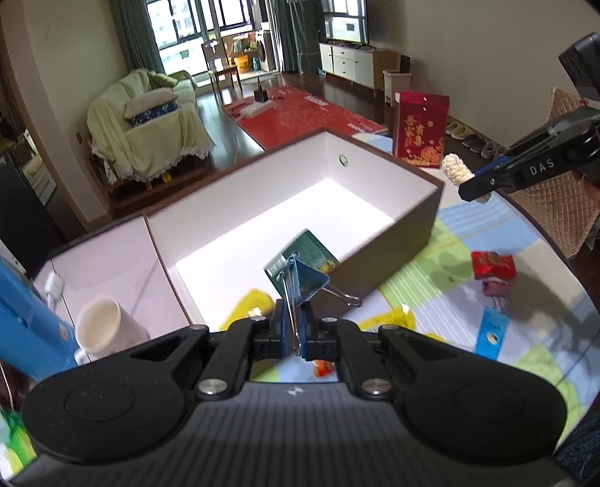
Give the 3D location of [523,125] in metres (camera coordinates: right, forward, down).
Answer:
(1.814, 1.540, -0.900)

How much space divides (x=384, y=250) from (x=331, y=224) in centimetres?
16.6

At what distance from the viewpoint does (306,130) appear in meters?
0.938

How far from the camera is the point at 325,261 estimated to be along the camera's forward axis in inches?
14.32

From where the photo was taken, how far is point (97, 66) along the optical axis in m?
1.942

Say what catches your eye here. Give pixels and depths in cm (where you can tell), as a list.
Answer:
- blue sachet [491,335]: 27.5 cm
- brown box [397,239]: 31.3 cm
- red packet [491,264]: 33.5 cm
- yellow packet [390,318]
- blue binder clip [306,279]: 13.8 cm
- scrunchie [455,171]: 22.5 cm

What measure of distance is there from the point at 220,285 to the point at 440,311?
31.2 cm

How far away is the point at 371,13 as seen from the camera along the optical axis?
8.218 ft

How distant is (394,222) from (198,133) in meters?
1.913

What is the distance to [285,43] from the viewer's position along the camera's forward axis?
3853mm

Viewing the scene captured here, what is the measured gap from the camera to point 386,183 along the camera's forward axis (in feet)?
1.383

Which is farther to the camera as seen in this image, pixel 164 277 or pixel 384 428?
pixel 164 277

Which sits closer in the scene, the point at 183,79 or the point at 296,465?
the point at 296,465

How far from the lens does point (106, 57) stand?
223.2cm

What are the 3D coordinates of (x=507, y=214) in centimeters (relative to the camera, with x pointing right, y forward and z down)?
(40.6, 42.5, -4.5)

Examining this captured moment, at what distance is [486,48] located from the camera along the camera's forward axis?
58.57 inches

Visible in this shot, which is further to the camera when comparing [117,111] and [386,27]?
[386,27]

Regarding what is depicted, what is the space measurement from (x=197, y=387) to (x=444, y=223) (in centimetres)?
47.1
